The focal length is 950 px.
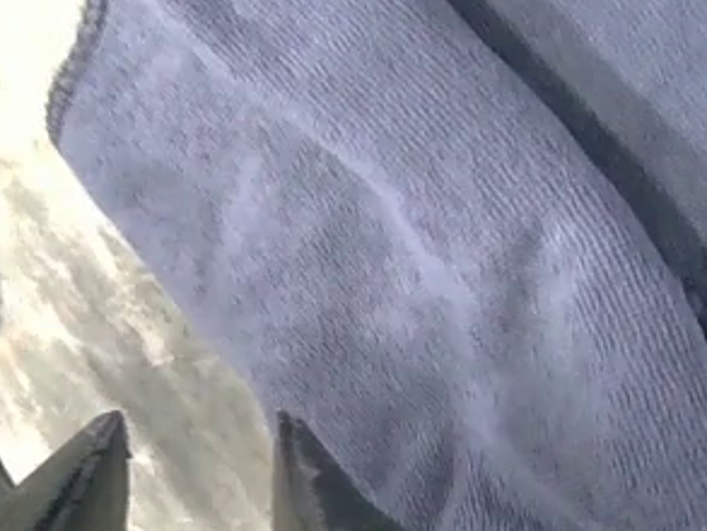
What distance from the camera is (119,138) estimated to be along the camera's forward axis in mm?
205

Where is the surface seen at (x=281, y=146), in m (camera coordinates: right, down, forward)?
(-0.014, -0.023, 0.187)

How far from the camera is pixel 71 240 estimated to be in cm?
28.0

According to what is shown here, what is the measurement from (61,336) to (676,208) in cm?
20.8

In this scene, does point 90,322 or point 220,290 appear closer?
point 220,290

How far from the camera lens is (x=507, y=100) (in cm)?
15.4

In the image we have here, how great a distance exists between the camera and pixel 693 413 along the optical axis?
149 millimetres

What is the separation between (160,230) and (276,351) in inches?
1.50

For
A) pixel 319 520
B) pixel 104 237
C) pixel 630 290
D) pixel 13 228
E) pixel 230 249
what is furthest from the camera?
pixel 13 228

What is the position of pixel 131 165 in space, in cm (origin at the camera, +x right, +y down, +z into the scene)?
(-4.9, -2.2, 20.7)

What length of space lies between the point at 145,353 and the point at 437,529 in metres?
0.120

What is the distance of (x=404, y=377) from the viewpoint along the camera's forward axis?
0.187 m

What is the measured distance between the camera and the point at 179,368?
26.5 cm

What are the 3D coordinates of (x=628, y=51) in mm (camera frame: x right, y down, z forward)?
(42, -33, 156)

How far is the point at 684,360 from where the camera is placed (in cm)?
14.8

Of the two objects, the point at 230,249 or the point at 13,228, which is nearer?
the point at 230,249

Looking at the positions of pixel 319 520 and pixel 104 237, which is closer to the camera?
pixel 319 520

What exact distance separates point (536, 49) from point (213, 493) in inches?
6.55

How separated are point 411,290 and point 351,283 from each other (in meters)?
0.015

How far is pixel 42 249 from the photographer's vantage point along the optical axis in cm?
29.2

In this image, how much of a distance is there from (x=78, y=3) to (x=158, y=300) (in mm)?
81

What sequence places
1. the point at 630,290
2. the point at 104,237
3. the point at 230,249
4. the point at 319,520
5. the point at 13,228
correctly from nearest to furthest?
the point at 319,520, the point at 630,290, the point at 230,249, the point at 104,237, the point at 13,228

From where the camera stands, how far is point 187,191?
20.4 centimetres
